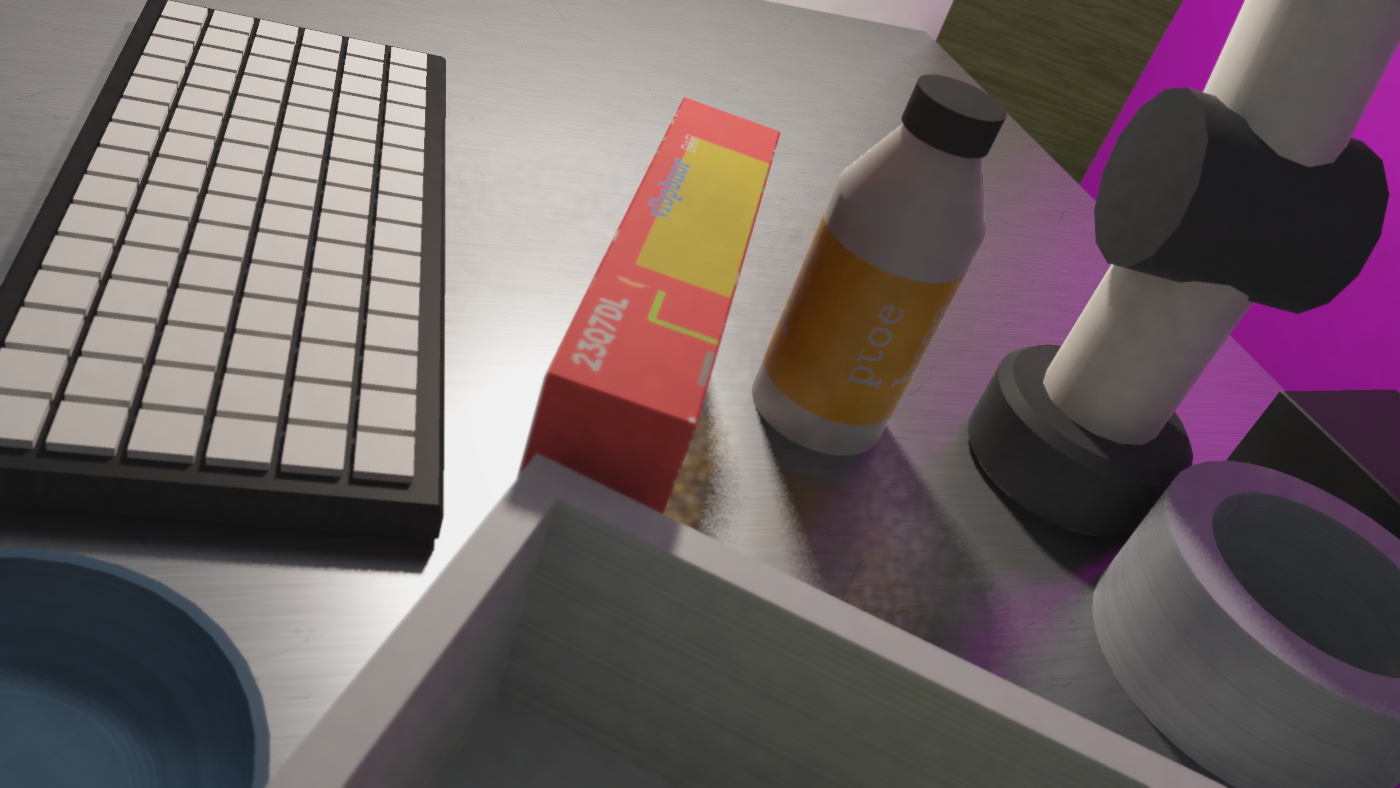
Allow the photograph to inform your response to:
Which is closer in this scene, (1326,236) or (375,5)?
(1326,236)

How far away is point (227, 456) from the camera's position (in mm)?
303

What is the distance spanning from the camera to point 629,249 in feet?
0.98

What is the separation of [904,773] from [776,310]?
0.26 meters

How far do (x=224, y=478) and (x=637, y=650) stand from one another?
12.5 cm

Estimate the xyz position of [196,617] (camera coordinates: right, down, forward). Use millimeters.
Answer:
(-115, 51, 258)

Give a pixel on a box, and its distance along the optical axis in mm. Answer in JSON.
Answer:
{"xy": [656, 311], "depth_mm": 280}

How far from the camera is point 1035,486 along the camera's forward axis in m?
0.41

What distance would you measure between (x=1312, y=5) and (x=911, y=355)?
158 millimetres

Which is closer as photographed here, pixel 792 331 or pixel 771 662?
pixel 771 662

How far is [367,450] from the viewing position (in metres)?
0.32

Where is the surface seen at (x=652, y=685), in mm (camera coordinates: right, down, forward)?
(-11, 68, 265)

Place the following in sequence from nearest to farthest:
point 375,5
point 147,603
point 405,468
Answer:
point 147,603 < point 405,468 < point 375,5

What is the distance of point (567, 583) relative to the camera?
10.13 inches

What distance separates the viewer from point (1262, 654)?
1.056 feet

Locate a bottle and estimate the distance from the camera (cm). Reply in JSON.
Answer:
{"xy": [881, 272], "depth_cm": 36.5}

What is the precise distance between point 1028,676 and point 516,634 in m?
0.17

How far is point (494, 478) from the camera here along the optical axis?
35.1 centimetres

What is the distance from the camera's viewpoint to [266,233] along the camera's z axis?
38.8 cm
